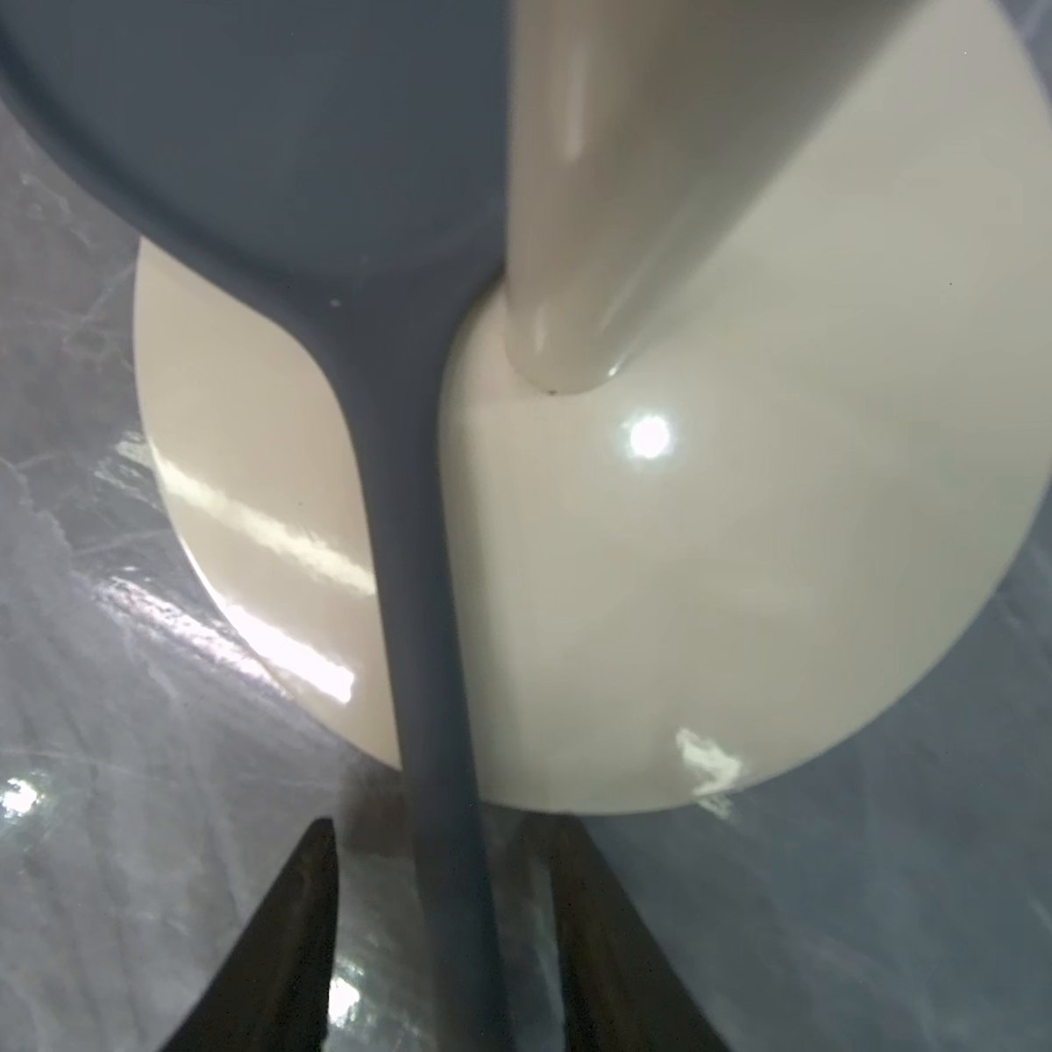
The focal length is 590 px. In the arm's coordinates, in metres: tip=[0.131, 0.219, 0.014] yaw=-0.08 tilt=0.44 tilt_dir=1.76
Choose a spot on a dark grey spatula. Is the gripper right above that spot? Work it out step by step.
Dark grey spatula: pixel (231, 133)
Spot straight below the gripper: (448, 850)
Error right in the picture: about -0.035 m
Error up in the picture: about 0.108 m
Picture right, in the arm's axes = (cos(yaw), sin(yaw)) = (cos(-0.08), sin(-0.08)) = (0.997, -0.080)
Picture up, in the arm's axes = (-sin(yaw), cos(yaw)) = (0.080, 0.997)
Move = error right * picture right + error up * picture up = -0.035 * (0.997, -0.080) + 0.108 * (0.080, 0.997) = (-0.026, 0.110) m
Target = tip + move = (0.131, 0.219) + (-0.026, 0.110) = (0.105, 0.329) m
Length of the move = sqrt((-0.026)^2 + 0.110^2) = 0.113 m
Lined up (within 0.02 m)? 0.113 >= 0.02, so no
